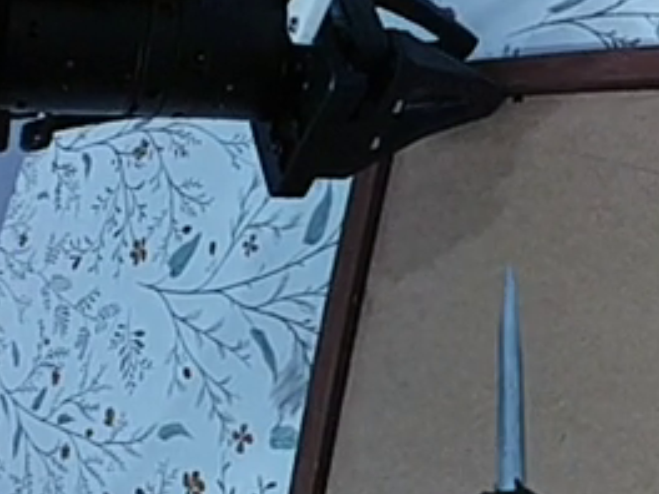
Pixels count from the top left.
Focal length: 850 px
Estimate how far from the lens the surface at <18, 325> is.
25.0 inches or so.
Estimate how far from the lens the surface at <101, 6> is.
10.7 inches or so.
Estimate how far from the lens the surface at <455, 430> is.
13.0 inches or so.
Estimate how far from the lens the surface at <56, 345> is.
23.1 inches or so.
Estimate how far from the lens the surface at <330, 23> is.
11.7 inches or so.
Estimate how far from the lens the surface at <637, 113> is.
12.4 inches or so.
